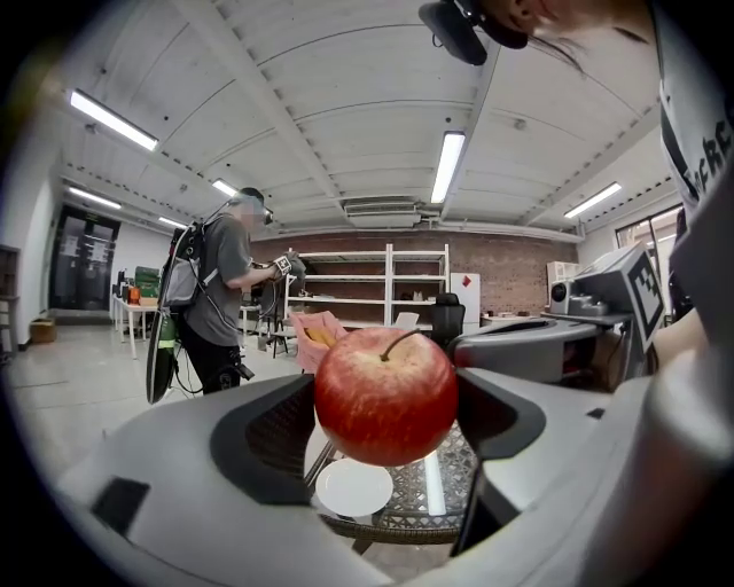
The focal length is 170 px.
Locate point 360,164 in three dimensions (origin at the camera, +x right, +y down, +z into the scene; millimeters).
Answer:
(-198, -1552, 1840)

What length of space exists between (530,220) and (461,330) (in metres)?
2.562

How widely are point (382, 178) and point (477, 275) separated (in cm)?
200.4

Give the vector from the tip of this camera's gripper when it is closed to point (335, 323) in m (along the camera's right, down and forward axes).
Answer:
(-0.488, 0.336, 1.848)

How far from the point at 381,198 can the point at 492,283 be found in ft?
8.317

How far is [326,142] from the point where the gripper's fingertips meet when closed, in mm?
2200

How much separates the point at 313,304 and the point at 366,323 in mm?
1100

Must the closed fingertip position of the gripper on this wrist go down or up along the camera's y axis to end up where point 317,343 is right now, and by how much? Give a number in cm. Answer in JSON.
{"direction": "down", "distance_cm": 41.0}

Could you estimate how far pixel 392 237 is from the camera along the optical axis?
3.164 metres

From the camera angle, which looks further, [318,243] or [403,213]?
[318,243]

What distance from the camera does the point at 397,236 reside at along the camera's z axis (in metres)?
3.155

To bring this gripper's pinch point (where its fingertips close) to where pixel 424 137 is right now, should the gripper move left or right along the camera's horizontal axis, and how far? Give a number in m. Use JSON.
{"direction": "right", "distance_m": 0.477}

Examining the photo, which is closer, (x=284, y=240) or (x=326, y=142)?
(x=326, y=142)

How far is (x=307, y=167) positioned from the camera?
64.82 inches

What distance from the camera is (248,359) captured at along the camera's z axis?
6.449 ft

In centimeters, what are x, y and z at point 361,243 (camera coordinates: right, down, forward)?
(-28.5, -90.2, 322.8)

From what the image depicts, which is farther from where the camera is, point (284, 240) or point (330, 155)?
point (284, 240)

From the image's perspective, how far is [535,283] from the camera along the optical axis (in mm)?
2791

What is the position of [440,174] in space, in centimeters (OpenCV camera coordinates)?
(65.9, -119.4, 152.2)

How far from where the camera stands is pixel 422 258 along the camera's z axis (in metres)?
2.888

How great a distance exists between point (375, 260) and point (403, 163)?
1660mm

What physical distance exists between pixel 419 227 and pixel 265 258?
10.962 ft

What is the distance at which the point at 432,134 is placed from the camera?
1.324m

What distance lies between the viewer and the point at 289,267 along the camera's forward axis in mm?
949

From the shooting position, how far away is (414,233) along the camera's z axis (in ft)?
10.237

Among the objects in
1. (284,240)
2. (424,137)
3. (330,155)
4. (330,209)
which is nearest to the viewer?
(424,137)

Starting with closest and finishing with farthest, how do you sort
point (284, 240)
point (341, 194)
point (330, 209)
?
1. point (341, 194)
2. point (330, 209)
3. point (284, 240)
